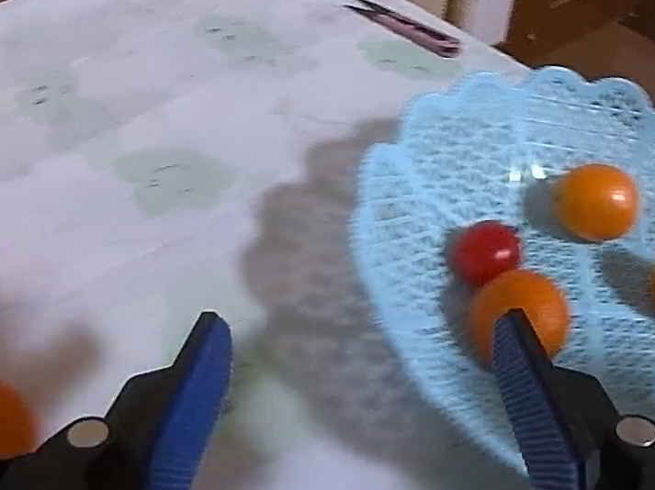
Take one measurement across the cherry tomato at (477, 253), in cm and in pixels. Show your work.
True size ≈ 3.0 cm
Edges: (453, 267), (515, 234)
Apparent size = √((515 − 453)² + (267 − 234)²) = 70 px
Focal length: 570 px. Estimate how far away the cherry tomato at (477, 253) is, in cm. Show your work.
Depth = focal length × true size ÷ apparent size = 570 × 3.0 ÷ 70 = 24.4 cm
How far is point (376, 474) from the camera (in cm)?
17.8
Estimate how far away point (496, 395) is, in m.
0.194
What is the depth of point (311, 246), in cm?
25.3
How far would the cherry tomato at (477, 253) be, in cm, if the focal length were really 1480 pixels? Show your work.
Depth = focal length × true size ÷ apparent size = 1480 × 3.0 ÷ 70 = 63.4 cm
